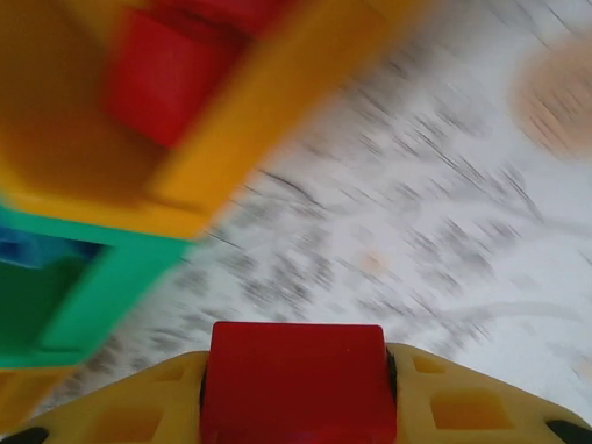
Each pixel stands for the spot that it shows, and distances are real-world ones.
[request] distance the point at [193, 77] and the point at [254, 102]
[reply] 0.03 m
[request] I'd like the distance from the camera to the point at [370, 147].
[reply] 0.17 m
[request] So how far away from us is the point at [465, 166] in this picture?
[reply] 0.16 m
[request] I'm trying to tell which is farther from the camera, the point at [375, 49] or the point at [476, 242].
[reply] the point at [476, 242]
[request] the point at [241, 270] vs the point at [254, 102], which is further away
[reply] the point at [241, 270]
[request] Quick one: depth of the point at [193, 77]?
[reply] 0.14 m
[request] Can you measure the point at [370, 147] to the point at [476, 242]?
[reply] 0.05 m
